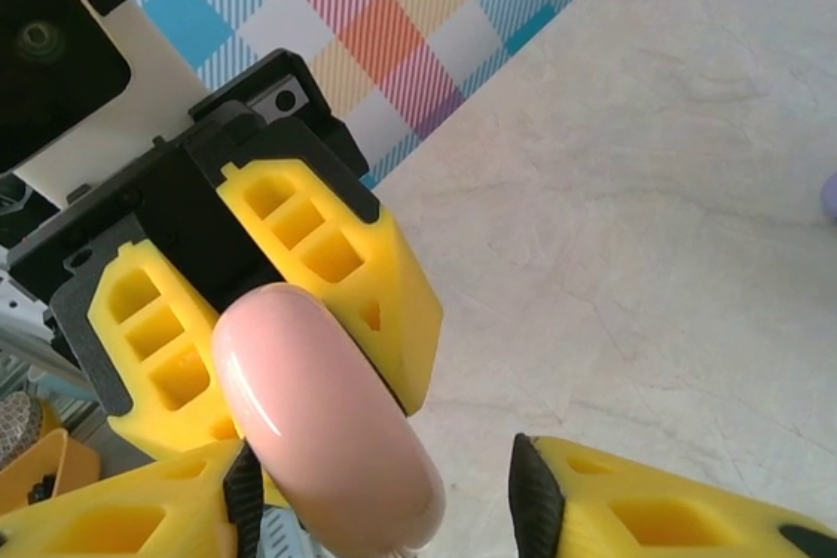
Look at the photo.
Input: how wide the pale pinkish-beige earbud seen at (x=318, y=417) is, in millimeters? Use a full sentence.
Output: The pale pinkish-beige earbud seen at (x=318, y=417) is roughly 21 millimeters across.
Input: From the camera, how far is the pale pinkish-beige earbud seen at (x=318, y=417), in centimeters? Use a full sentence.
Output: The pale pinkish-beige earbud seen at (x=318, y=417) has a depth from the camera of 8.4 centimeters.
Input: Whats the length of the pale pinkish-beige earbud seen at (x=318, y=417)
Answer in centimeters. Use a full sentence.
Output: The true length of the pale pinkish-beige earbud seen at (x=318, y=417), not its pixel size, is 4.7 centimeters.
